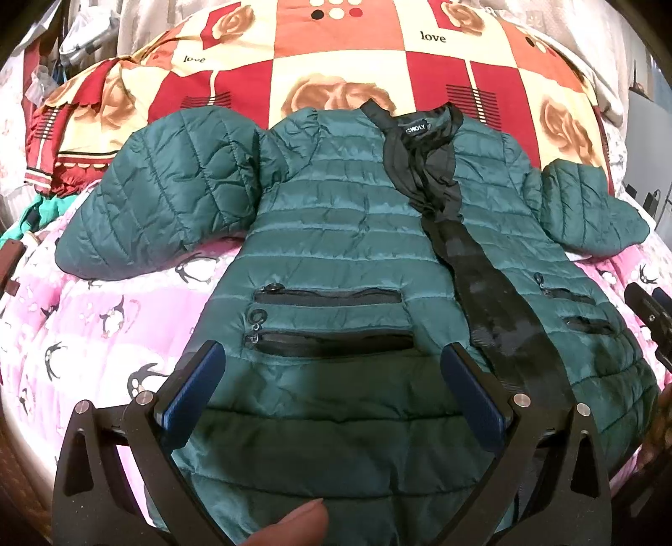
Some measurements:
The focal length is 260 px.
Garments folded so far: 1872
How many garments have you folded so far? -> 1872 garments
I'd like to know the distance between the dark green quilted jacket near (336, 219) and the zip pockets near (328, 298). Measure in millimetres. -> 115 millimetres.
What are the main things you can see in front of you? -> A green padded jacket, a pink blanket, a red and yellow patterned cloth, and gripper jaws
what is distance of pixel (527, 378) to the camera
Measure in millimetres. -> 122 millimetres.
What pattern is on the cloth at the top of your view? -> It has red, orange and cream checked blocks with roses, dots and the word "love".
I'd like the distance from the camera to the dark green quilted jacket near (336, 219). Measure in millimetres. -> 274 millimetres.
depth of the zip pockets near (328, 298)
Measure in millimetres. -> 190 millimetres.
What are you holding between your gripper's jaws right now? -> Nothing, the jaws look open and empty
